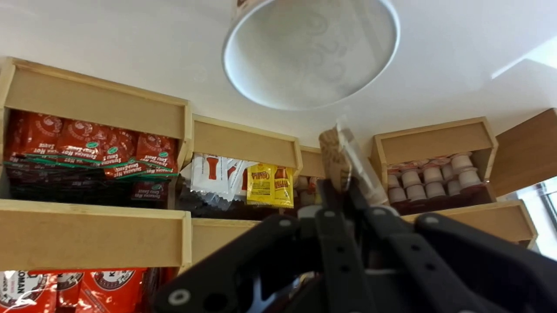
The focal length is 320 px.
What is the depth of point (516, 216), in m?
0.42
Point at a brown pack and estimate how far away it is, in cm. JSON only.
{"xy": [334, 161], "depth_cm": 16.1}
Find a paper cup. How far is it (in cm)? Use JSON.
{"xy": [310, 52], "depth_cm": 21.4}
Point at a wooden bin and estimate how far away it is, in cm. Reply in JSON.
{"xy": [95, 101], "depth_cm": 31.6}
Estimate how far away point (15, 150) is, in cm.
29.3
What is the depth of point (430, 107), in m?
0.43
